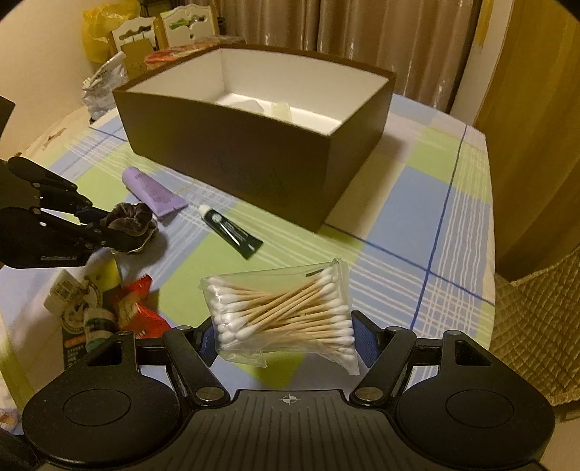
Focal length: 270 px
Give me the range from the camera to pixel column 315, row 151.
8.0 in, roughly.
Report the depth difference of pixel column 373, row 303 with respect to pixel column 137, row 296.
Around 1.2 in, I think.
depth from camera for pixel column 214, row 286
About 4.8 in.
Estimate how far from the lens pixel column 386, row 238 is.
I'd say 11.1 in.
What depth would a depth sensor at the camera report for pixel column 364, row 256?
Somewhere near 10.5 in.
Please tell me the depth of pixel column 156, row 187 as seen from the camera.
It's roughly 11.6 in from the lens.
